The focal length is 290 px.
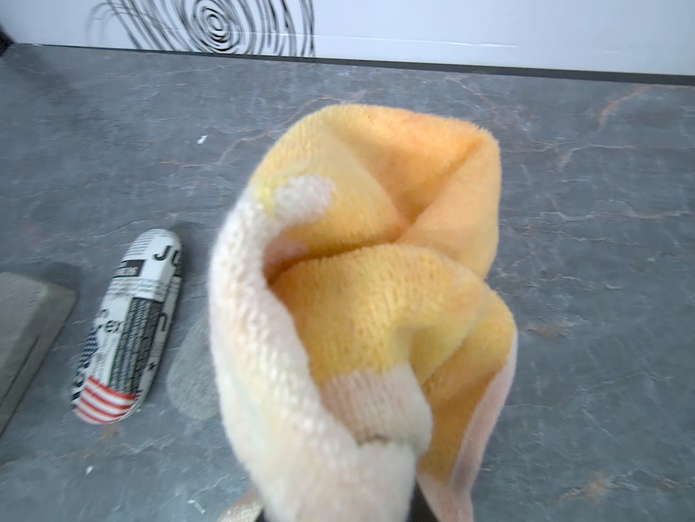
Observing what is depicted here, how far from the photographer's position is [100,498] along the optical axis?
23.4 centimetres

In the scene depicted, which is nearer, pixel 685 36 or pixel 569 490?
pixel 569 490

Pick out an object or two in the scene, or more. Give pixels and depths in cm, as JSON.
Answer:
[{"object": "newspaper-print case", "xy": [130, 326], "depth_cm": 24.2}]

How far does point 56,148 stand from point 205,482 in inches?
17.37

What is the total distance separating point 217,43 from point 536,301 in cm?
52.8

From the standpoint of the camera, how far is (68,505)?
0.771ft

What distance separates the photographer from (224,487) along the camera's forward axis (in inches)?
8.93

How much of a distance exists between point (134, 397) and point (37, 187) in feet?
1.036

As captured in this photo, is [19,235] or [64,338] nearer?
[64,338]

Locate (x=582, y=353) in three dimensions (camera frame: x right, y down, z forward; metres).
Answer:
(0.186, 0.068, 0.232)

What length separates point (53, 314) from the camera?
27.9cm

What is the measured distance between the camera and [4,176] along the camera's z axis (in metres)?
0.378

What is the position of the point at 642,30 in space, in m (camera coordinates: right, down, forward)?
(0.310, -0.225, 0.307)

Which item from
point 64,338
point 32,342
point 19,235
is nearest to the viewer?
point 32,342

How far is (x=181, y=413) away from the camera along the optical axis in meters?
0.250

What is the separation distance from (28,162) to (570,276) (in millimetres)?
645

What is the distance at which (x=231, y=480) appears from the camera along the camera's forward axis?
22.8cm

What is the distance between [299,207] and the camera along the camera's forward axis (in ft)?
0.214
